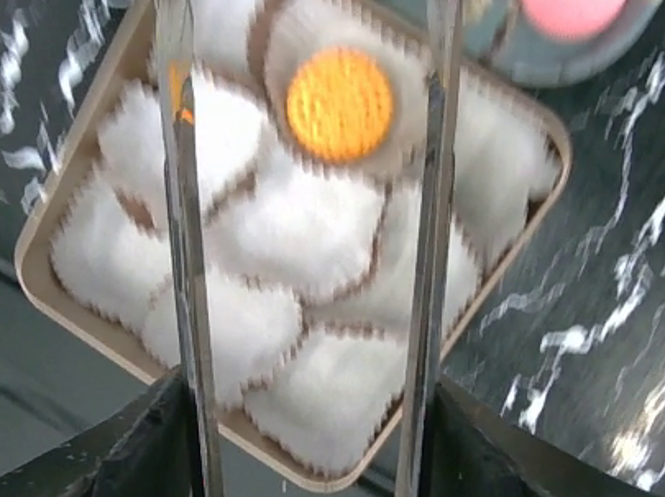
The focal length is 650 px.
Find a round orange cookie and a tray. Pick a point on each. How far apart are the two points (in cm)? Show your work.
Round orange cookie: at (340, 99), depth ≈ 28.9 cm
Tray: at (125, 58), depth ≈ 27.4 cm
Gap in the image plane ≈ 9.4 cm
Depth gap = 28.9 - 27.4 = 1.5 cm
Straight-line distance = √(gap in the image plane² + depth gap²) = √(9.4² + 1.5²) = 9.5 cm
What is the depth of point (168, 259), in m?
0.310
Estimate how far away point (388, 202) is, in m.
0.290
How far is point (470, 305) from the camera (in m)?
0.278
